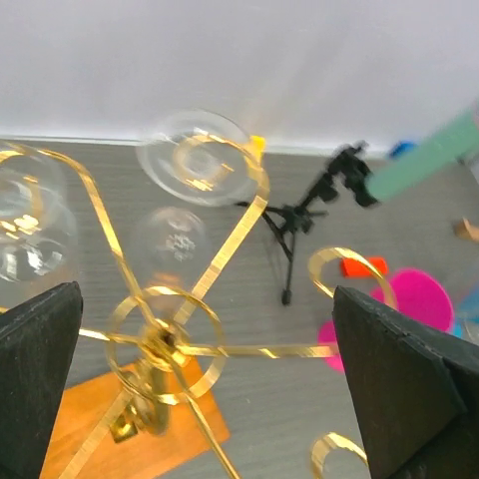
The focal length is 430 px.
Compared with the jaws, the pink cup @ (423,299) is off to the right.
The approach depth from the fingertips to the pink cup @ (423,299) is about 18.5 cm.
